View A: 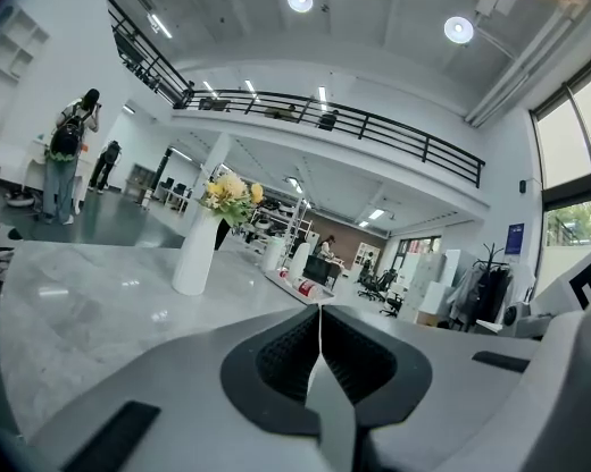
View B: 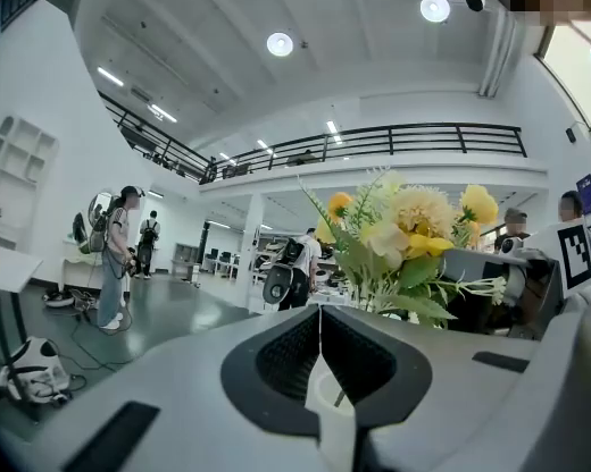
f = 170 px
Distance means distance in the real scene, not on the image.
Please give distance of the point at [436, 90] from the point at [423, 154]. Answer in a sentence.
Going straight from the point at [436, 90] to the point at [423, 154] covers 2.27 m.
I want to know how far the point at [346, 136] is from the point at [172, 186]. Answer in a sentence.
The point at [172, 186] lies at a distance from the point at [346, 136] of about 4.60 m.
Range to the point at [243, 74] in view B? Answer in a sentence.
From where the picture was taken, the point at [243, 74] in view B is about 3.95 m away.
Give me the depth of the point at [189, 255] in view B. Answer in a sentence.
From where the picture was taken, the point at [189, 255] in view B is about 5.67 m away.
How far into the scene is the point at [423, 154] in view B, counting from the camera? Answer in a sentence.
The range from the camera to the point at [423, 154] in view B is 1.99 m.
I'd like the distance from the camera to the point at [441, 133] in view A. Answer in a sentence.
Seen from the camera, the point at [441, 133] in view A lies at a depth of 2.52 m.
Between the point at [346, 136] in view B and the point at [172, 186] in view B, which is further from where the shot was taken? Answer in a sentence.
Between the point at [172, 186] in view B and the point at [346, 136] in view B, the one lying at greater depth is the point at [172, 186] in view B.
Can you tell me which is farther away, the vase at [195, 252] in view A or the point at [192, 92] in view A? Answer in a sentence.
Of the vase at [195, 252] in view A and the point at [192, 92] in view A, the one farther from the camera is the point at [192, 92] in view A.
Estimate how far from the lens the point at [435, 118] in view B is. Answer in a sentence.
From where the picture was taken, the point at [435, 118] in view B is about 2.27 m away.
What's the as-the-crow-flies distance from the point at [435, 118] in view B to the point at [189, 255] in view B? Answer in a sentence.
As the crow flies, the point at [435, 118] in view B to the point at [189, 255] in view B is 7.93 m.
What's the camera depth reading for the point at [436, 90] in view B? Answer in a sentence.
The range from the camera to the point at [436, 90] in view B is 2.21 m.
